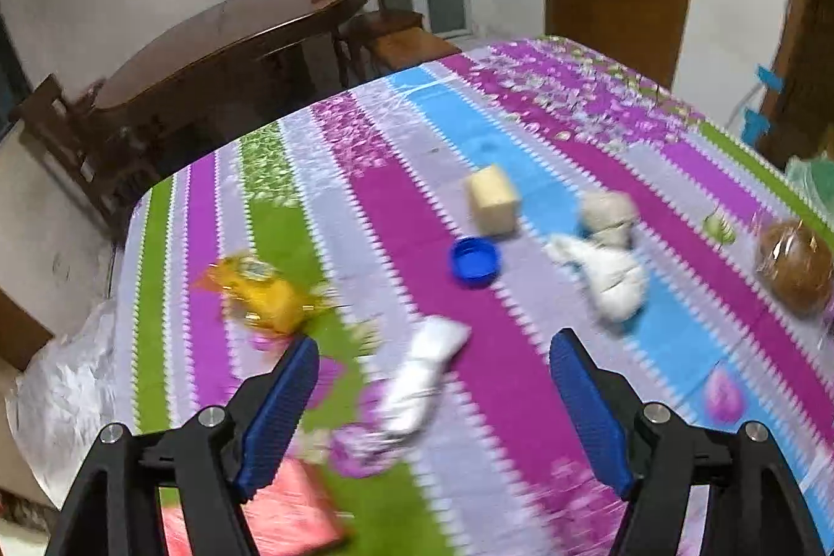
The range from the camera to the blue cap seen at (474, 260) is 289 millimeters.
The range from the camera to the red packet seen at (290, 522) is 151 millimeters.
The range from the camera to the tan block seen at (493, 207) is 283 millimeters.
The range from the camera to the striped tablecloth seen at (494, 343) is 247 millimeters.
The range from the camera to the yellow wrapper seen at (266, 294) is 254 millimeters.
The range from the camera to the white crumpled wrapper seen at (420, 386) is 215 millimeters.
